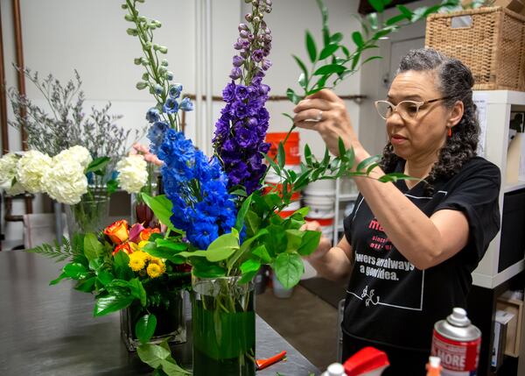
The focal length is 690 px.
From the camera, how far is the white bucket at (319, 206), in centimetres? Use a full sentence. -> Looking through the camera, the white bucket at (319, 206) is about 362.4 cm away.
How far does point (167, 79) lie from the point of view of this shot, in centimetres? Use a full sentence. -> Point (167, 79) has a depth from the camera of 119.4 cm.
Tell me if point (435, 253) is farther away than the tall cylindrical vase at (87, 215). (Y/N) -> N.
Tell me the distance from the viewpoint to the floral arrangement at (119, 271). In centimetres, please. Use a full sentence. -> The floral arrangement at (119, 271) lies at roughly 133.8 cm from the camera.
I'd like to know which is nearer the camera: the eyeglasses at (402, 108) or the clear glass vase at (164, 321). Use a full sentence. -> Measured from the camera, the closer of the eyeglasses at (402, 108) and the clear glass vase at (164, 321) is the clear glass vase.
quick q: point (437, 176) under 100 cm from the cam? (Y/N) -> N.
